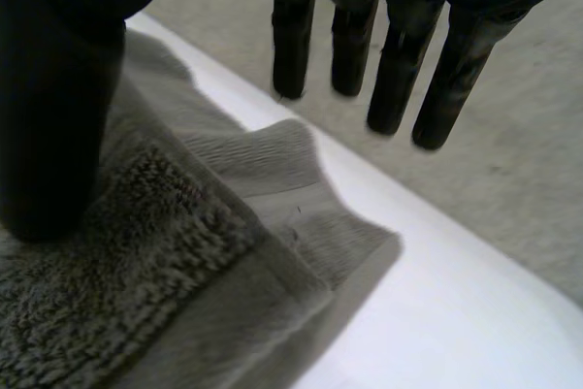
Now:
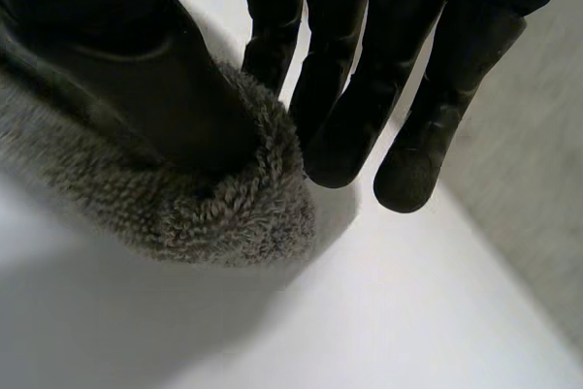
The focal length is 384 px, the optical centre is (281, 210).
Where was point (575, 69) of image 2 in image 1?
[391, 159]
